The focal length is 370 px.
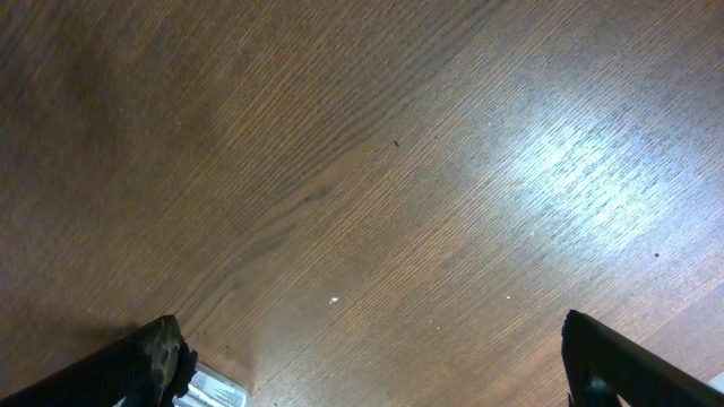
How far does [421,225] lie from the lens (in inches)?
10.13

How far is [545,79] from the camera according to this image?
0.751 feet

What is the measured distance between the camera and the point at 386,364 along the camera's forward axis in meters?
0.299

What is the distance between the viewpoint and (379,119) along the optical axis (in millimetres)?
230

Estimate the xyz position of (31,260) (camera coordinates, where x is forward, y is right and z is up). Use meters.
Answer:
(0.247, -0.223, -0.040)

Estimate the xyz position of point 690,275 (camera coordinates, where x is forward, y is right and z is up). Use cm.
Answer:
(28.9, 26.4, -5.8)

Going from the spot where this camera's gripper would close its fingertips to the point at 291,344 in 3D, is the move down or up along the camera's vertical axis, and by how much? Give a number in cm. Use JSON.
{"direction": "down", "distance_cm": 7.6}

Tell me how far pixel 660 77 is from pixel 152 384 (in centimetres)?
30.8

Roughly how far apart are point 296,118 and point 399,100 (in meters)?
0.065

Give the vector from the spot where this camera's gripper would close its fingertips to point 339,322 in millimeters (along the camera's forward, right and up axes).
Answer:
(187, -14, -58)

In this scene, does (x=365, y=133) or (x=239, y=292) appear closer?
(x=365, y=133)

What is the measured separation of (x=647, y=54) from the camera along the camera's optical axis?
22.7 centimetres

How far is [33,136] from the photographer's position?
220 mm

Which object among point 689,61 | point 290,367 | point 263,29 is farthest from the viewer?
point 290,367

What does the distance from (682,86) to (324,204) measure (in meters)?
0.246

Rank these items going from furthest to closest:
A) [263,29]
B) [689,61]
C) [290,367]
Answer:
[290,367]
[689,61]
[263,29]

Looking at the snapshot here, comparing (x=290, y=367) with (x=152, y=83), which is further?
(x=290, y=367)

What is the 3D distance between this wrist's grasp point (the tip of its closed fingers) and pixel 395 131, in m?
0.162

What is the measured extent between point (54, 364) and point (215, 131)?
226 mm

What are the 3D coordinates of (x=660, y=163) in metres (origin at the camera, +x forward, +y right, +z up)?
(0.254, 0.210, 0.027)

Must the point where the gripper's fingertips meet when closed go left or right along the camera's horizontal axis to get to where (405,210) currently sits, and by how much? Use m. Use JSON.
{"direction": "right", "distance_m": 0.032}

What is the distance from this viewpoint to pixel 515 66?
225 millimetres

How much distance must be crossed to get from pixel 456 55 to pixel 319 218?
0.135 meters

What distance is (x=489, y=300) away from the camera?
0.929ft

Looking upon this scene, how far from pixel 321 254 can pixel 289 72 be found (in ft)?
0.403

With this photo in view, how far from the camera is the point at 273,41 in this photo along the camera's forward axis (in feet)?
0.692
